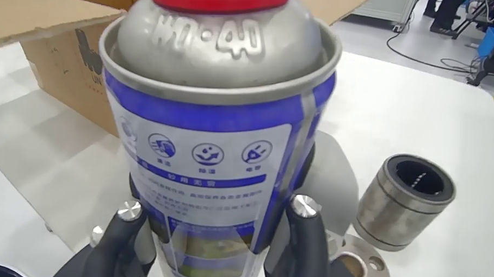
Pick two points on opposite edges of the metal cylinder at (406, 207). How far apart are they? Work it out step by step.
Actual size ≈ 5.1 cm
Opposite edges: (375, 177), (425, 226)
Size in pixels = sqrt((425 - 375)^2 + (226 - 177)^2) = 70 px
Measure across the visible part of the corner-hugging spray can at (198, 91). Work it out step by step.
Actual size ≈ 5.6 cm
Opposite edges: (108, 91), (331, 91)
Size in pixels = 331 - 108 = 223 px
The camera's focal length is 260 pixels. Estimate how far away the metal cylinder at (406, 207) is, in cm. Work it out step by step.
Depth = focal length * actual size / size in pixels = 260 * 5.1 / 70 = 18.9 cm
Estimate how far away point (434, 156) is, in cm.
30.4
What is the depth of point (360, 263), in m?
0.193
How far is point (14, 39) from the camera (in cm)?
14.6
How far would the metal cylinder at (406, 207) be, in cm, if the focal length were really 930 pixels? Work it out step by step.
Depth = focal length * actual size / size in pixels = 930 * 5.1 / 70 = 67.8 cm
